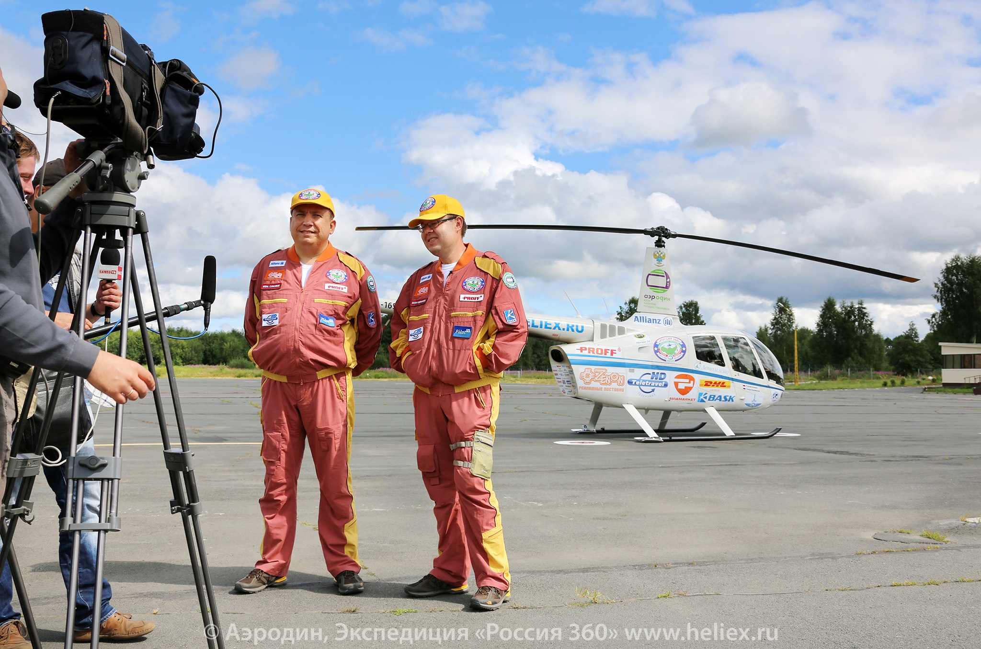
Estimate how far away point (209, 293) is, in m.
3.188
